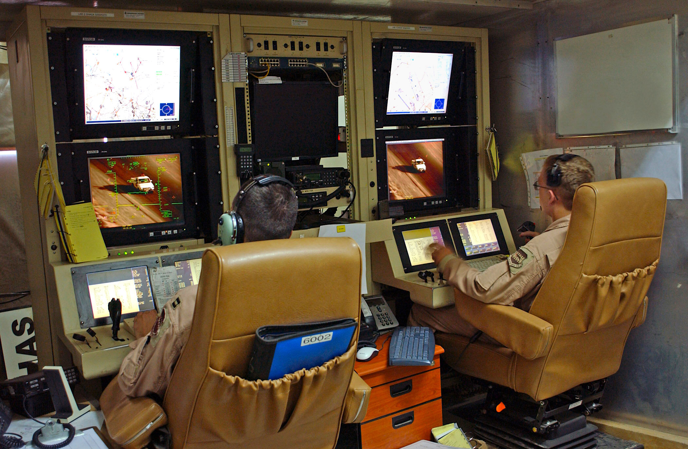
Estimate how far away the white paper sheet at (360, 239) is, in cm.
279.9
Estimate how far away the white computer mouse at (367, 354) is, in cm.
248.0
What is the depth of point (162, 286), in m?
2.48
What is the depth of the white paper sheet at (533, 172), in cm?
351.4
